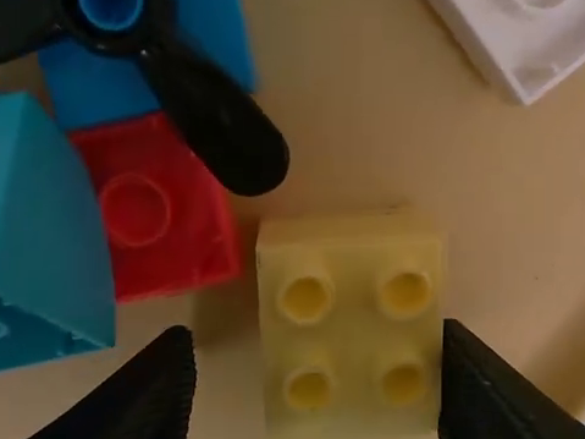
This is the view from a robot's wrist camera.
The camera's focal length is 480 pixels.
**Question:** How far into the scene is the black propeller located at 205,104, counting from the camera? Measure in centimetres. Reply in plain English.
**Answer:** The black propeller located at 205,104 is at a depth of 7 cm.

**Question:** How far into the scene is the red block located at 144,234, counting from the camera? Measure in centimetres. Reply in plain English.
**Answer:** The red block located at 144,234 is at a depth of 9 cm.

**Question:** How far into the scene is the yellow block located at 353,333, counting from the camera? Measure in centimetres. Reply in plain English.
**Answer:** The yellow block located at 353,333 is at a depth of 8 cm.

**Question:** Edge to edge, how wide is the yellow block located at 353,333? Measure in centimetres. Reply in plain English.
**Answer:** The real-world width of the yellow block located at 353,333 is close to 3 cm.

